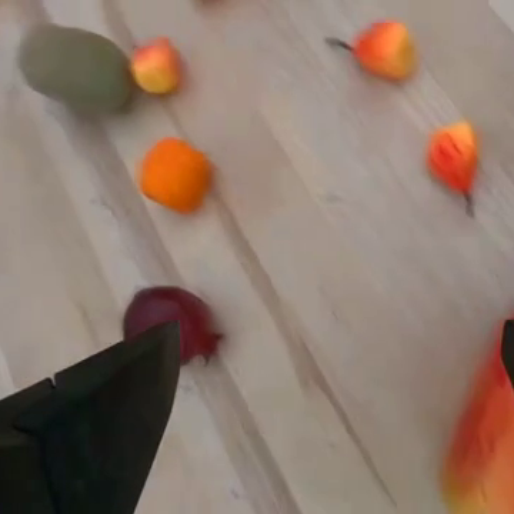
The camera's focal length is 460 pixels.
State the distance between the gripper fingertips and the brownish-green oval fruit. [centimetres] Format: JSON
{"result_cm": 26.0}

